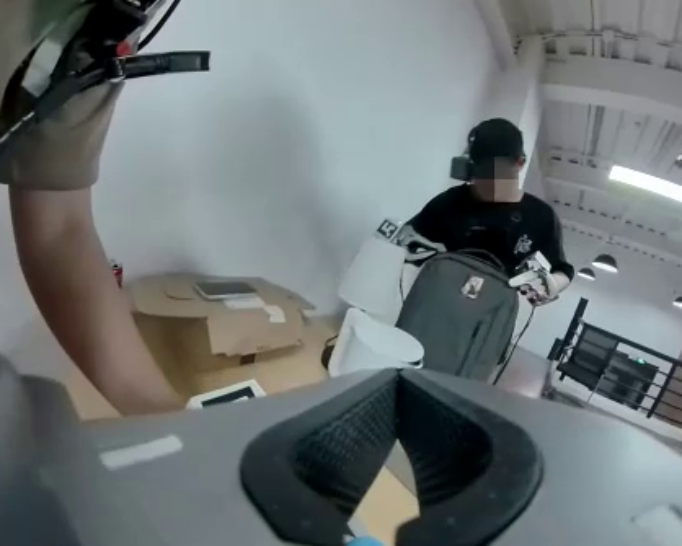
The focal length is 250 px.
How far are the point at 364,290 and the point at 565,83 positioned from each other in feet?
6.83

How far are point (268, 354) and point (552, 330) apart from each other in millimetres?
6091

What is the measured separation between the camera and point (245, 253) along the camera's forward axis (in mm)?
727

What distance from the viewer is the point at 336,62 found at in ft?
2.05

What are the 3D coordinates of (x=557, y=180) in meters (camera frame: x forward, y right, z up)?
(2.422, 2.956, 1.279)

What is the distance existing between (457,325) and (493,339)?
10.6 centimetres

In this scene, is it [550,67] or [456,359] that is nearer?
[456,359]

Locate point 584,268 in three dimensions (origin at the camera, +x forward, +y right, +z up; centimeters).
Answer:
(368.1, 518.0, -1.5)

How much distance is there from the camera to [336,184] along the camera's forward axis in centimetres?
82.7

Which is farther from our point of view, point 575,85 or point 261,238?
point 575,85

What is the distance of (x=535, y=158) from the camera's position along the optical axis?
227.9 cm

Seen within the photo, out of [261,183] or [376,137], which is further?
[376,137]

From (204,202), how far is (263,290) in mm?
275

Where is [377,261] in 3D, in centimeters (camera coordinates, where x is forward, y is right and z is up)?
(60.3, 9.0, 2.8)

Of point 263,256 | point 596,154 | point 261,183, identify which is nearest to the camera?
point 261,183

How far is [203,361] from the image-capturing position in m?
0.52

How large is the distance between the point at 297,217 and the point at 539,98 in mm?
2010

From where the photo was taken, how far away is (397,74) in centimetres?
76.5

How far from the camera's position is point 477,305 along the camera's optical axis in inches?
22.51

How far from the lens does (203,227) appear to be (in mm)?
625

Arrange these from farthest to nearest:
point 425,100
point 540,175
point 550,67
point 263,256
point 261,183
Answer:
point 540,175
point 550,67
point 425,100
point 263,256
point 261,183

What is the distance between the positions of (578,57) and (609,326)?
5.42 meters

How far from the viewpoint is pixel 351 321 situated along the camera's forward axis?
0.51m
